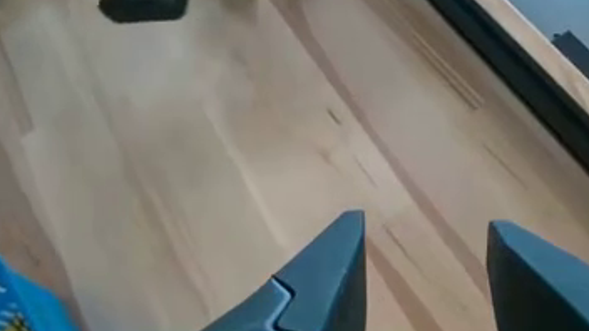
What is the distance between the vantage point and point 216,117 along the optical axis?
0.416 metres

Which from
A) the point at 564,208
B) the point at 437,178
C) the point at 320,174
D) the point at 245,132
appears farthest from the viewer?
the point at 245,132

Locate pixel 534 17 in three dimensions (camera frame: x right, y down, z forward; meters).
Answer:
(0.609, -0.377, 1.289)

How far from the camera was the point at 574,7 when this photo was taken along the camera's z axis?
4.154 ft

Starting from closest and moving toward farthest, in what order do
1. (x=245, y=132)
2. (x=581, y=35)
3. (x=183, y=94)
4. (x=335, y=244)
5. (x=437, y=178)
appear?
(x=335, y=244), (x=437, y=178), (x=245, y=132), (x=183, y=94), (x=581, y=35)

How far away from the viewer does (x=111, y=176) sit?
42.6 centimetres

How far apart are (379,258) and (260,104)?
147mm

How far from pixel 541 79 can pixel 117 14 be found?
274 mm

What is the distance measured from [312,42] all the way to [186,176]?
0.443 ft

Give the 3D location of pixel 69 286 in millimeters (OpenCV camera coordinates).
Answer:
(-149, 82, 401)

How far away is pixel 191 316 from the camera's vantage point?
1.193ft

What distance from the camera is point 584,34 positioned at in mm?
1230

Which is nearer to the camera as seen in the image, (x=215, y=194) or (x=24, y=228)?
(x=215, y=194)

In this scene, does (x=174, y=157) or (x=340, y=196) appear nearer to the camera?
(x=340, y=196)

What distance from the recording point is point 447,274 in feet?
1.047

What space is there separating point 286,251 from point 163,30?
223 mm

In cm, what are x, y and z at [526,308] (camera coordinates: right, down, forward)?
(3.6, 2.2, 8.1)

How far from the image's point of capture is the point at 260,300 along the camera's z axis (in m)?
0.072

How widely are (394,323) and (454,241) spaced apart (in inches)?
2.40

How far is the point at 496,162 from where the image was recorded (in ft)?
1.095

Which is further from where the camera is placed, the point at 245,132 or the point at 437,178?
the point at 245,132

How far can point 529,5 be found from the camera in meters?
1.308

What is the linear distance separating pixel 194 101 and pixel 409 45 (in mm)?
167
